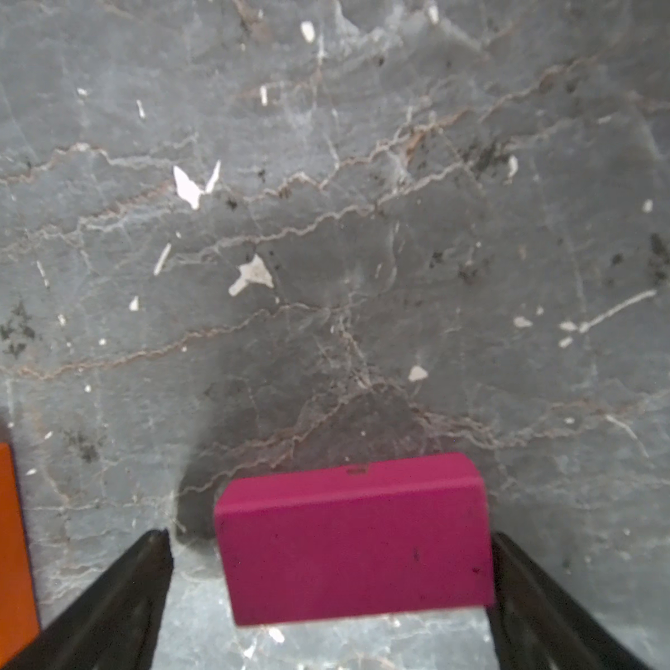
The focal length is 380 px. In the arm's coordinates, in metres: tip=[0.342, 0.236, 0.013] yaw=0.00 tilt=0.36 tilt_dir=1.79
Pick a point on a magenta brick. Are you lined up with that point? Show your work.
Magenta brick: at (352, 556)
Where the gripper would land: (331, 550)
Offset right in the image ≈ 0.005 m
Offset up in the image ≈ 0.009 m
Image right, in the arm's axes = (cos(yaw), sin(yaw)) = (cos(0.00), sin(0.00)) = (1.000, 0.000)
Image up, in the arm's axes = (-sin(yaw), cos(yaw)) = (0.000, 1.000)
Move = offset right × image right + offset up × image up = 0.005 × (1.000, 0.000) + 0.009 × (0.000, 1.000) = (0.005, 0.009) m
Goal = tip + move = (0.342, 0.236) + (0.005, 0.009) = (0.347, 0.245) m
Distance to move = √(0.005² + 0.009²) = 0.010 m
Lined up (within 0.02 m)? 0.010 < 0.02, so yes
